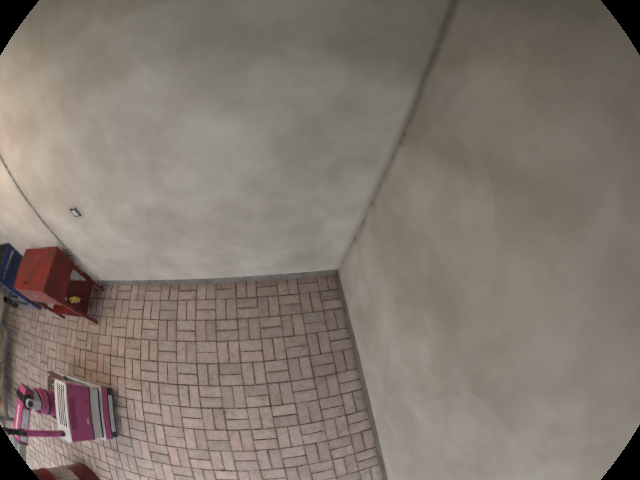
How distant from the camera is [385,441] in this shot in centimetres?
121.3

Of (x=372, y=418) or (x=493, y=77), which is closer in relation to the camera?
(x=493, y=77)

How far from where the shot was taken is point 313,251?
6.167ft

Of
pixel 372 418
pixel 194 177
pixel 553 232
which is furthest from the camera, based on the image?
pixel 372 418

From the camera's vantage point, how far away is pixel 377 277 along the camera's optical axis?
1450 millimetres

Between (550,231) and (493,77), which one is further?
(493,77)

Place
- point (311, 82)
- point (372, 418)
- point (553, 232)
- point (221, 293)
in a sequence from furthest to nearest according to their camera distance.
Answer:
point (221, 293)
point (372, 418)
point (311, 82)
point (553, 232)

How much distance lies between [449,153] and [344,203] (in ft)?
2.60

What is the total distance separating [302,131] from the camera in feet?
3.15

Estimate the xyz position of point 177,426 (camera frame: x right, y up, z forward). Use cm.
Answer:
(-123.7, -161.9, 115.7)

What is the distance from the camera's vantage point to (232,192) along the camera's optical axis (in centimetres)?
117.9

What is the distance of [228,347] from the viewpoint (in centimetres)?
172.0

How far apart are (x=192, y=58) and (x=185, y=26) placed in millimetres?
145

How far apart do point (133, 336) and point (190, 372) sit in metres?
0.73

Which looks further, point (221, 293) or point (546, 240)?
point (221, 293)

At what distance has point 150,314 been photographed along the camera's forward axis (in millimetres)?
1688

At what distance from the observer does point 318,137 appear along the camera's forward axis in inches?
39.57

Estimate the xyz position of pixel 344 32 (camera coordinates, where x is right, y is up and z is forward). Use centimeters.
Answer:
(9.4, 80.0, 59.0)

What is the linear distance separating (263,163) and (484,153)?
3.257ft

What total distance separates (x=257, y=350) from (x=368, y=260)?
1247mm

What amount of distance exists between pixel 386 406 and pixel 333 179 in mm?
1629

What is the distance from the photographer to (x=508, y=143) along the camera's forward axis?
1.582 feet

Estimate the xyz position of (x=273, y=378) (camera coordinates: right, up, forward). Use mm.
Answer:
(-402, -1196, 1639)
